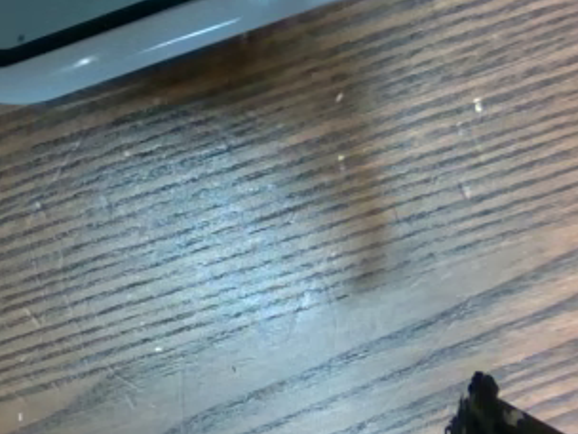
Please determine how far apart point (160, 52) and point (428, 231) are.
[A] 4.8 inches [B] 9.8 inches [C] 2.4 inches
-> [C] 2.4 inches
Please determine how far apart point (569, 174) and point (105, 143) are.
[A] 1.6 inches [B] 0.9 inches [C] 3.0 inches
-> [C] 3.0 inches
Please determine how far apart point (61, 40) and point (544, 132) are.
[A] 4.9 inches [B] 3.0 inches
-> [B] 3.0 inches
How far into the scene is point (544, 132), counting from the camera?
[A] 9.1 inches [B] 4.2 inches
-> [B] 4.2 inches
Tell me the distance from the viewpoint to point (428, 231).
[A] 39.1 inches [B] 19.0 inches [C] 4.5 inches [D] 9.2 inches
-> [C] 4.5 inches
